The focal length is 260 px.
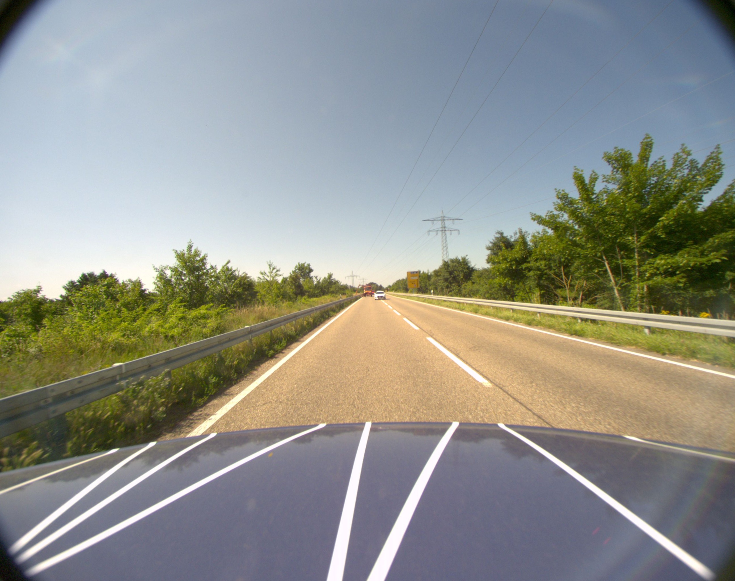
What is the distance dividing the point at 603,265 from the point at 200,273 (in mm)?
22202

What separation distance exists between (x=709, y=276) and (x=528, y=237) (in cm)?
1302

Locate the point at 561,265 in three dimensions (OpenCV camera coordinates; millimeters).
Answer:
(14444, -2059, 19418)

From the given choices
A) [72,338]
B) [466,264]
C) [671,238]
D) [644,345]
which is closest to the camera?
[644,345]

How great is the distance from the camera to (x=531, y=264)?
2120cm

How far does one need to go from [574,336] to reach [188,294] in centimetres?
1751

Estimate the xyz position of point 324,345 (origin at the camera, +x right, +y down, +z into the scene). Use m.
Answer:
(-1.40, 1.62, 8.07)

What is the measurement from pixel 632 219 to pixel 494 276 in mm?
13322

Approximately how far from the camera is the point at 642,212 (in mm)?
11991

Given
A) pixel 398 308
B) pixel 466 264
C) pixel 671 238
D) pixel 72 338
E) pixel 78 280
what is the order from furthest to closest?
pixel 78 280
pixel 466 264
pixel 398 308
pixel 671 238
pixel 72 338

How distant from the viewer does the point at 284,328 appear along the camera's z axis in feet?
29.0

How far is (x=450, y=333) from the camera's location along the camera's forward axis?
379 inches

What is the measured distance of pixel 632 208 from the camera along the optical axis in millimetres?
11411

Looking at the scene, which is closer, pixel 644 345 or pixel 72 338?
pixel 644 345

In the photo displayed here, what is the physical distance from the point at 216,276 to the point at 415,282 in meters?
37.3

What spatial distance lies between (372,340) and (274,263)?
2119cm

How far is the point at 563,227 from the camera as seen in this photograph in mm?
13812

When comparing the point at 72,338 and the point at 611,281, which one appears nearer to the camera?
the point at 72,338

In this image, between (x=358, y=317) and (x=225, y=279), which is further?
(x=225, y=279)

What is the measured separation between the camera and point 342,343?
8308mm

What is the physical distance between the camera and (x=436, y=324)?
38.7 feet

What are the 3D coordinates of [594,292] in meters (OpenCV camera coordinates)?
(19.18, -0.07, 21.93)

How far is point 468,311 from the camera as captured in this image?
52.8 ft
